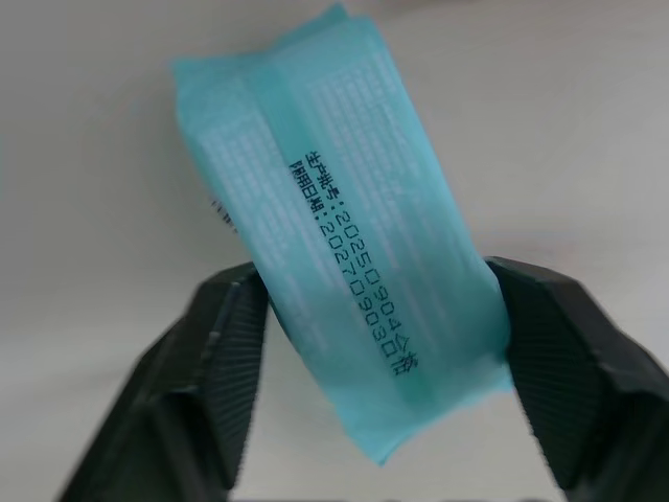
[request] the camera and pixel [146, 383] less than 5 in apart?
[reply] yes
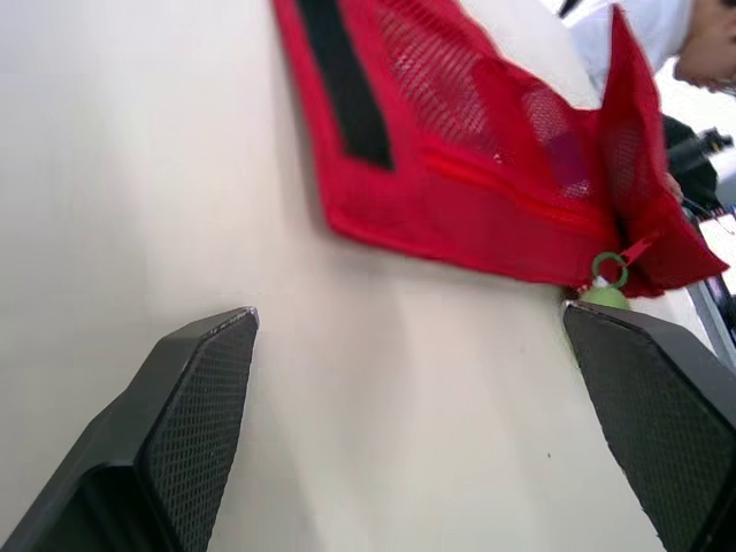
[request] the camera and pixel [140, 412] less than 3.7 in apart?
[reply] yes
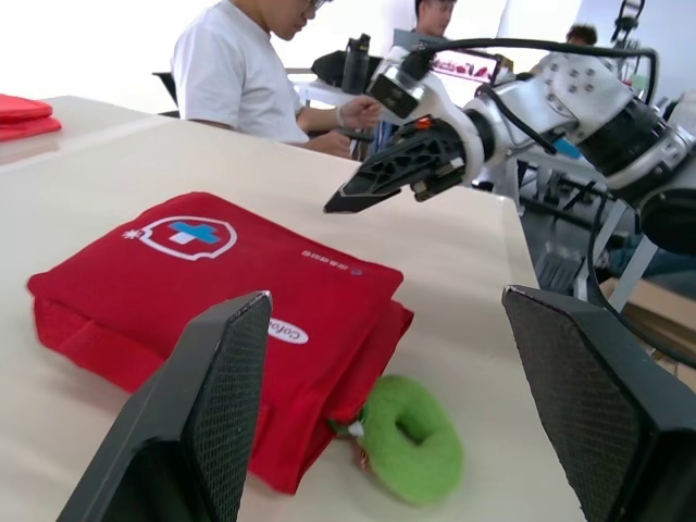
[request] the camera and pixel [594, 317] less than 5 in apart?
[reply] yes
